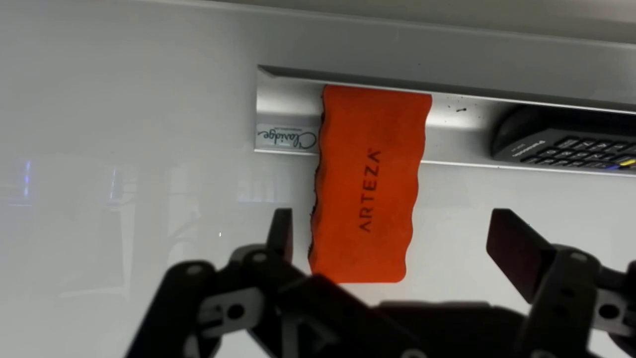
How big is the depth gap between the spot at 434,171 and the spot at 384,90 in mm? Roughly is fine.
approx. 69 mm
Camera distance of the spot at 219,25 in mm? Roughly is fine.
approx. 228 mm
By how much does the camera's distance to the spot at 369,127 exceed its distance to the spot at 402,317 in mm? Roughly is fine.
approx. 96 mm
